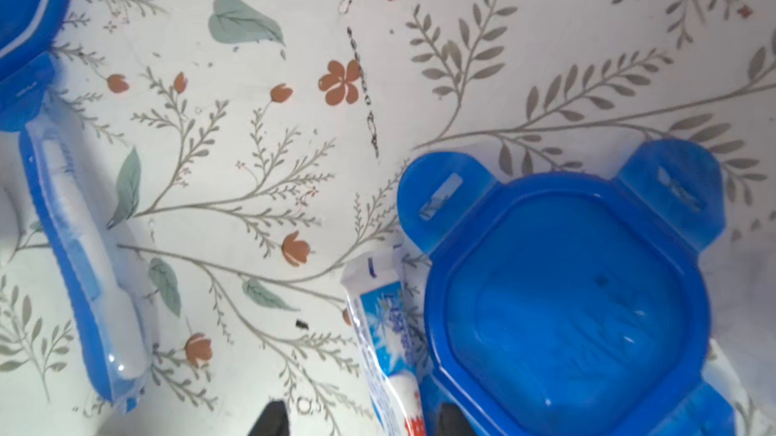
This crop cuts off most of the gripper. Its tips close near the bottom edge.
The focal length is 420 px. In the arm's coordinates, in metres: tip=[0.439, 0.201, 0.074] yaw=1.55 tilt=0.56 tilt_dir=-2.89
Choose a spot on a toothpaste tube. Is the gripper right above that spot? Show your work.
Toothpaste tube: pixel (373, 281)
Spot straight below the gripper: (384, 372)
Offset right in the picture ≈ -0.005 m
Offset up in the picture ≈ 0.026 m
Picture right, in the arm's axes = (cos(yaw), sin(yaw)) = (cos(1.55), sin(1.55)) = (0.021, 1.000)
Picture up, in the arm's axes = (-sin(yaw), cos(yaw)) = (-1.000, 0.021)
Move = offset right · picture right + offset up · picture up = -0.005 · (0.021, 1.000) + 0.026 · (-1.000, 0.021) = (-0.026, -0.004) m
New position = tip + move = (0.439, 0.201) + (-0.026, -0.004) = (0.413, 0.197) m
Length of the move = √((-0.026)² + (-0.004)²) = 0.026 m
Lined up (within 0.02 m)? 0.026 ≥ 0.02, so no
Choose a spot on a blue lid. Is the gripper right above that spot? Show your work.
Blue lid: pixel (565, 292)
Spot straight below the gripper: (384, 372)
Offset right in the picture ≈ 0.059 m
Offset up in the picture ≈ 0.022 m
Picture right, in the arm's axes = (cos(yaw), sin(yaw)) = (cos(1.55), sin(1.55)) = (0.021, 1.000)
Picture up, in the arm's axes = (-sin(yaw), cos(yaw)) = (-1.000, 0.021)
Move = offset right · picture right + offset up · picture up = 0.059 · (0.021, 1.000) + 0.022 · (-1.000, 0.021) = (-0.021, 0.059) m
New position = tip + move = (0.439, 0.201) + (-0.021, 0.059) = (0.418, 0.260) m
Length of the move = √((-0.021)² + 0.059²) = 0.063 m
Lined up (within 0.02 m)? 0.063 ≥ 0.02, so no
